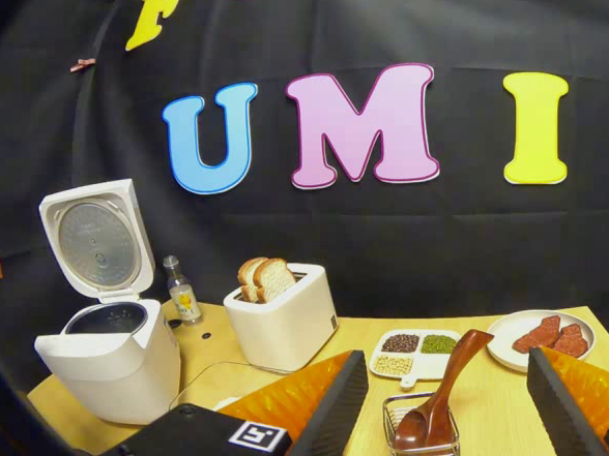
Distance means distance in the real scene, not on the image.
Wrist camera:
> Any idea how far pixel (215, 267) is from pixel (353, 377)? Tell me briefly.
The Euclidean distance from pixel (215, 267) to pixel (353, 377) measures 0.891 m.
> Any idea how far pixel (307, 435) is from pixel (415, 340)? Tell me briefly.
The Euclidean distance from pixel (307, 435) to pixel (415, 340) measures 0.569 m.
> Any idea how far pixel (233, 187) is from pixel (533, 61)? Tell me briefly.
The Euclidean distance from pixel (233, 187) to pixel (533, 61) measures 0.851 m.
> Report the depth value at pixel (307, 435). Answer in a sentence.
From where the picture was taken, pixel (307, 435) is about 0.084 m away.
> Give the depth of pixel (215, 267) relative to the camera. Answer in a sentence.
From the viewpoint of this photo, pixel (215, 267) is 0.970 m away.
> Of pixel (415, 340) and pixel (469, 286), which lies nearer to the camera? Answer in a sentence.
When pixel (415, 340) and pixel (469, 286) are compared by distance to the camera, the closer is pixel (415, 340).
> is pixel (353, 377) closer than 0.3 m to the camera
Yes
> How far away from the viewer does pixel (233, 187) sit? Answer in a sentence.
From the viewpoint of this photo, pixel (233, 187) is 0.889 m away.
